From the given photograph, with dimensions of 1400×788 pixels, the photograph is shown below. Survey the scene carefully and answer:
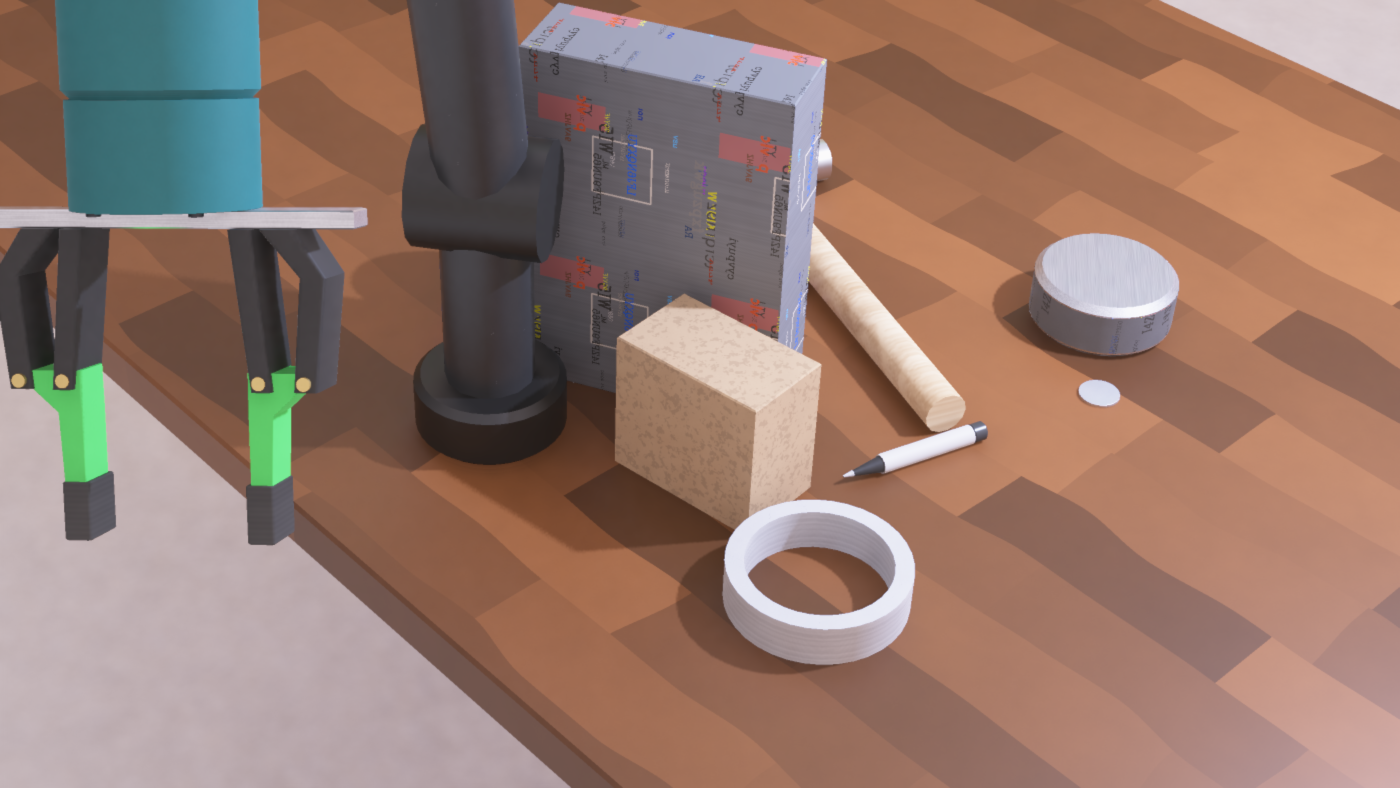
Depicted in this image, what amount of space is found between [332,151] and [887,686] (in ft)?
1.891

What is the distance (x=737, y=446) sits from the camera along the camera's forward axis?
3.510 feet

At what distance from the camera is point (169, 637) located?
2.063 meters

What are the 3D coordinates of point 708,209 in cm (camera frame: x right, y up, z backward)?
(0.4, 9.6, -109.4)

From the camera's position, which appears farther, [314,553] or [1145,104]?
[1145,104]

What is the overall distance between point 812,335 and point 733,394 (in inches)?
7.63

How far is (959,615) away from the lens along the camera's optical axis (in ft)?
3.478

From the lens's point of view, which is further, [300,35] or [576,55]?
[300,35]

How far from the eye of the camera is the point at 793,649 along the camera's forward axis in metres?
1.026

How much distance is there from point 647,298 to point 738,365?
9.0cm

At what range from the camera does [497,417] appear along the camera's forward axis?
111.7cm

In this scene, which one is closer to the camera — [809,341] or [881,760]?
[881,760]

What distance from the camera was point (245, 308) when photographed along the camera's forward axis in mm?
677

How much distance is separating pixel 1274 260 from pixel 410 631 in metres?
0.605

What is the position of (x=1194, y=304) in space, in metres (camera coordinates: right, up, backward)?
(0.301, 0.054, -1.282)

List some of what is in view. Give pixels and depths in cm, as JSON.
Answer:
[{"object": "pen", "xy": [923, 449], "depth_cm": 114.8}, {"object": "can", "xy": [1103, 294], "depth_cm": 122.5}]

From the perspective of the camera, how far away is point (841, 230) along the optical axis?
1332 mm

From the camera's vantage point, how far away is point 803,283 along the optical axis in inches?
45.40
